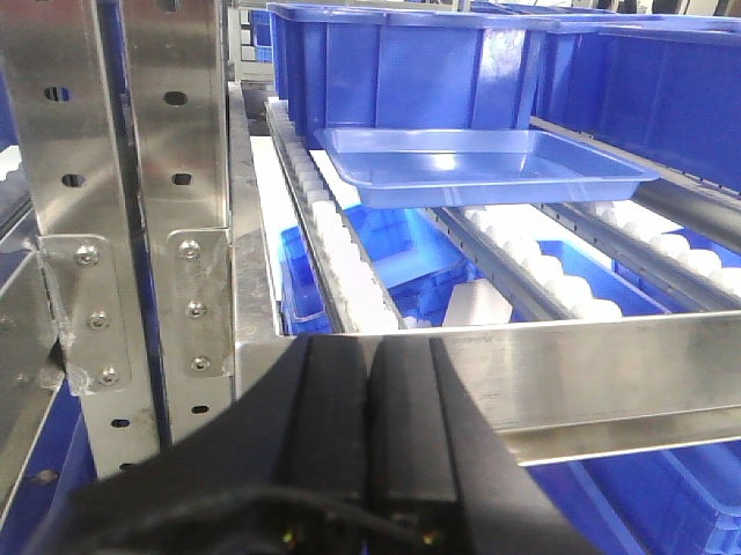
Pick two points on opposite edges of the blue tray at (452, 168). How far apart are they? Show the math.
True span: about 32.3 cm
Edge pixels: (336, 168), (647, 168)
Span in pixels = 647 - 336 = 311 px
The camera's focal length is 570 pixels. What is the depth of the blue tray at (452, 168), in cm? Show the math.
Depth = focal length * true span / span in pixels = 570 * 32.3 / 311 = 59.2 cm
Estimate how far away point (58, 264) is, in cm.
33.3
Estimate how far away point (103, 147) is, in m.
0.303
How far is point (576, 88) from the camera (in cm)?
86.8
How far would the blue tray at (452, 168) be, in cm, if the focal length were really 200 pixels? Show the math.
Depth = focal length * true span / span in pixels = 200 * 32.3 / 311 = 20.8 cm
